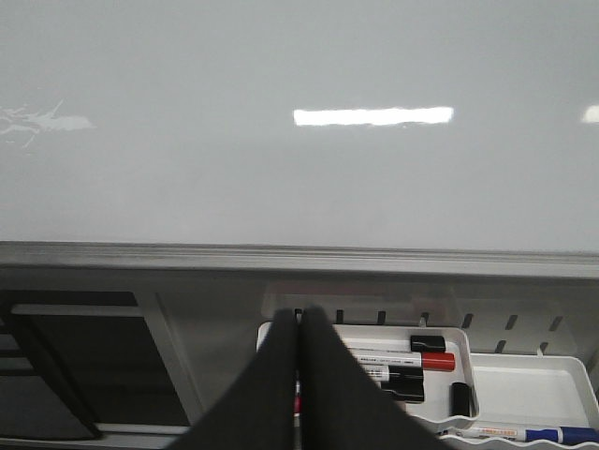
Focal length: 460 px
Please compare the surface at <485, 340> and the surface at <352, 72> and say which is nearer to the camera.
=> Going with the surface at <352, 72>.
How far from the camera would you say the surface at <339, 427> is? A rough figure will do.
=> Estimated at 7 cm.
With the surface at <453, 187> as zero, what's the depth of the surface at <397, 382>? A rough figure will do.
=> That's about 10 cm.
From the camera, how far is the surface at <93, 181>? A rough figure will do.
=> Around 34 cm.
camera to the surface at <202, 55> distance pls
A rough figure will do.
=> Maybe 31 cm.
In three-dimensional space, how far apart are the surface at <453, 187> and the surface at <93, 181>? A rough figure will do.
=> I get 26 cm.
